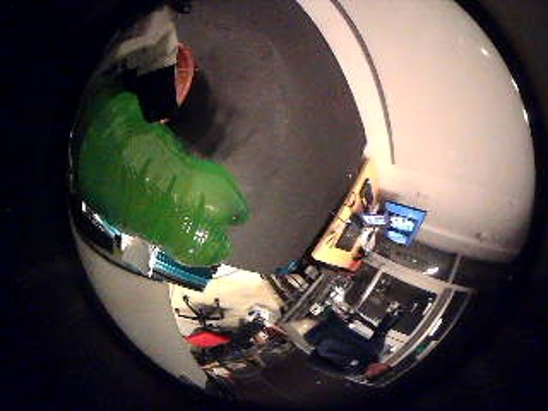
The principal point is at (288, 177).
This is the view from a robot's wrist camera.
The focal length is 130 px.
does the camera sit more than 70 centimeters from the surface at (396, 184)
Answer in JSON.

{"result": true}

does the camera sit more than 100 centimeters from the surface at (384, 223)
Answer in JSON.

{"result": false}

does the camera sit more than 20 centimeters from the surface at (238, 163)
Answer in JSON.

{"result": true}

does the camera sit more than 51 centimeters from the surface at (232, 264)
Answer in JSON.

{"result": false}

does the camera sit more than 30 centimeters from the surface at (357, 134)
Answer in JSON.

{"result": true}

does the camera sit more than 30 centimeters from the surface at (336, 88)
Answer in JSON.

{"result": true}

